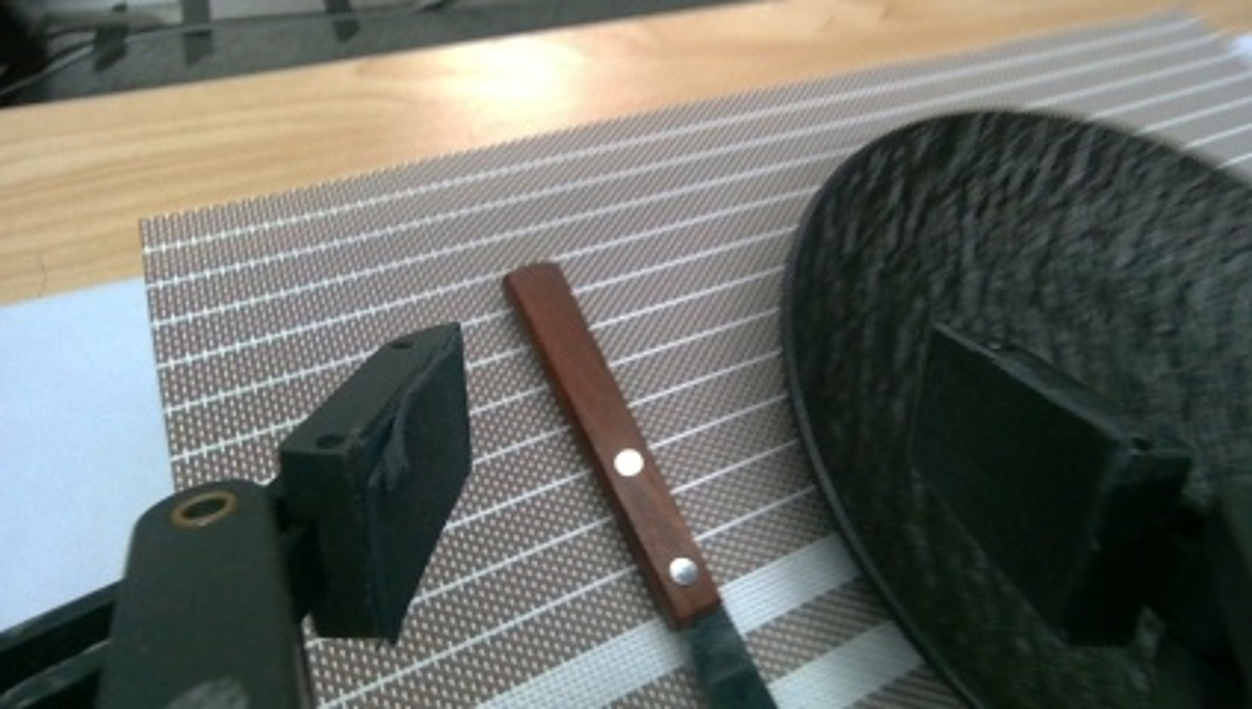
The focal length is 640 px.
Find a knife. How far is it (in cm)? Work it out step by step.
Pixel: (662, 545)
Opposite edges: (613, 503), (661, 479)
Size in pixels = √((661 - 613)² + (503 - 479)²) = 54 px
Real size ≈ 1.2 cm
Distance = focal length × real size / size in pixels = 640 × 1.2 / 54 = 14.2 cm
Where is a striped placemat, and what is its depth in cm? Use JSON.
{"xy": [654, 199], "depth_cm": 20.5}
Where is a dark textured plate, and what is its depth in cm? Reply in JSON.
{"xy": [1032, 228], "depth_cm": 20.0}
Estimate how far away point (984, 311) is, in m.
0.19
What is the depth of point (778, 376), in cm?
17.8
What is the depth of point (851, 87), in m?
0.24
